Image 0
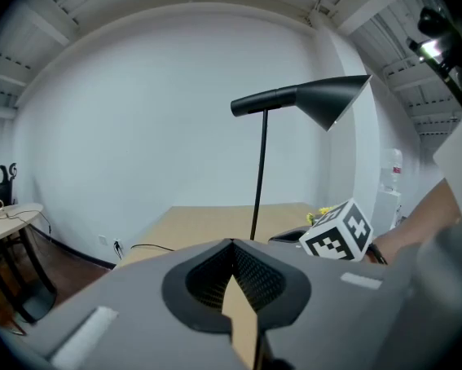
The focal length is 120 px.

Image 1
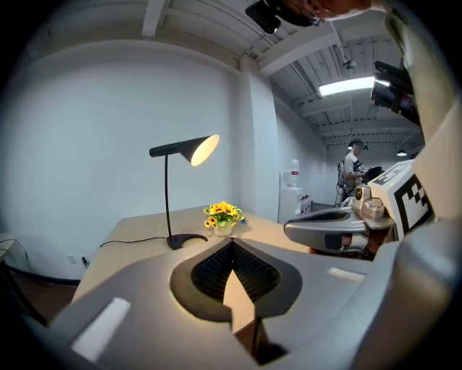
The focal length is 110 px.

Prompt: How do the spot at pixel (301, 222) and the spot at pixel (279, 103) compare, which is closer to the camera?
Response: the spot at pixel (301, 222)

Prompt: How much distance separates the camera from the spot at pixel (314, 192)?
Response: 3421 millimeters

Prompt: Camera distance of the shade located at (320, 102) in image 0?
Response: 150 millimeters

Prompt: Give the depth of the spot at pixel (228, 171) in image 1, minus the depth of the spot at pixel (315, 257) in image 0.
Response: 1203 millimeters

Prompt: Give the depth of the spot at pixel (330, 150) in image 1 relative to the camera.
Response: 3996 millimeters

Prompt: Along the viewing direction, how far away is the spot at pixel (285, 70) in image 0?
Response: 714 millimeters

